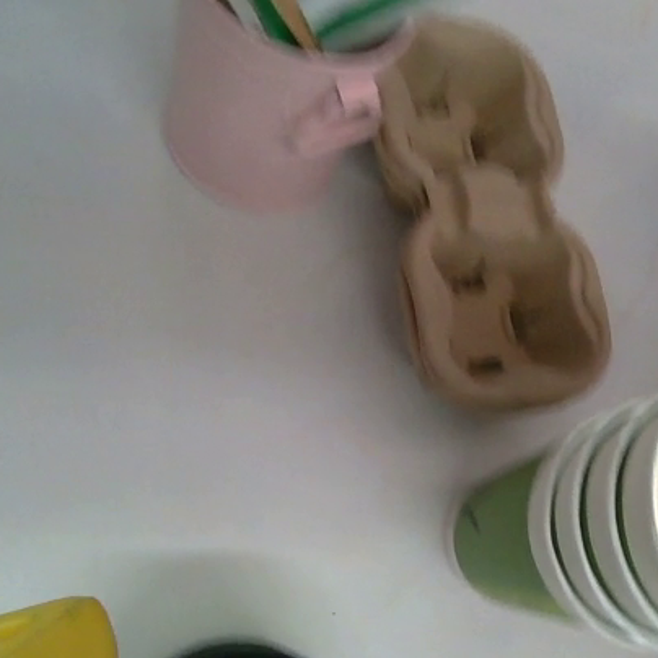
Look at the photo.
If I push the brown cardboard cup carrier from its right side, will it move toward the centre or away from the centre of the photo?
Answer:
toward the centre
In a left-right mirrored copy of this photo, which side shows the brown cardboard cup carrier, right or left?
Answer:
left
